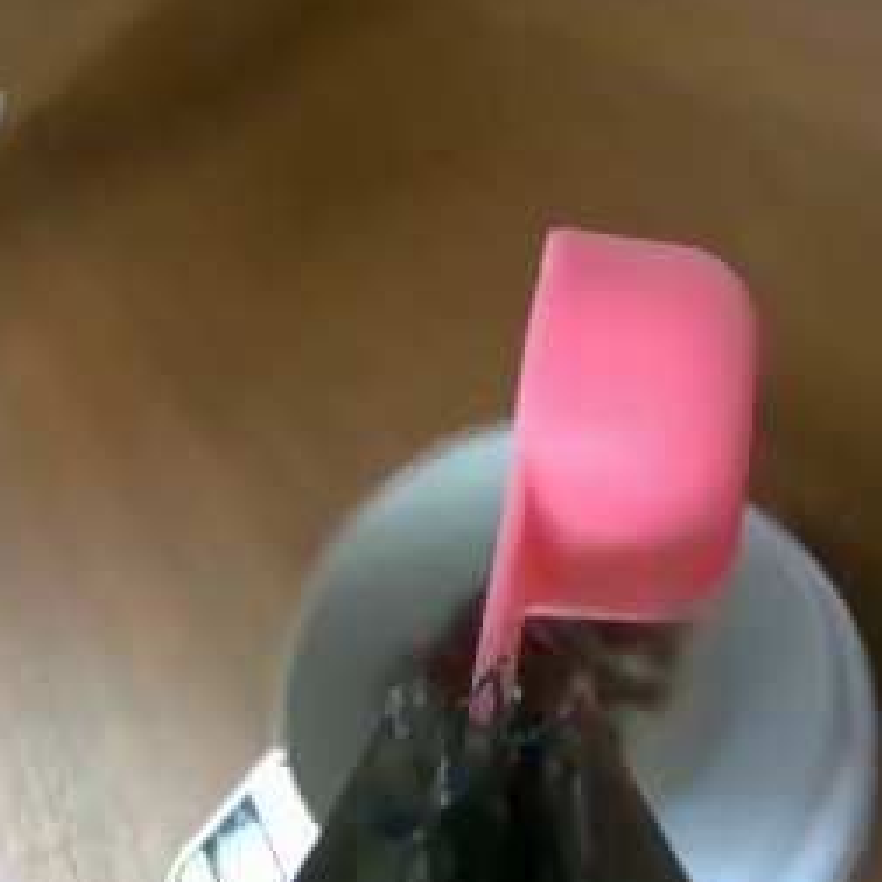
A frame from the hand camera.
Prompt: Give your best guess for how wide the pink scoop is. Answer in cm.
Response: Approximately 2.3cm

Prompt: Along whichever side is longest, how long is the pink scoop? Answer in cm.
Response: Approximately 3.9cm

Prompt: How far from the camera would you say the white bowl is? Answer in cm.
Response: Approximately 27.6cm

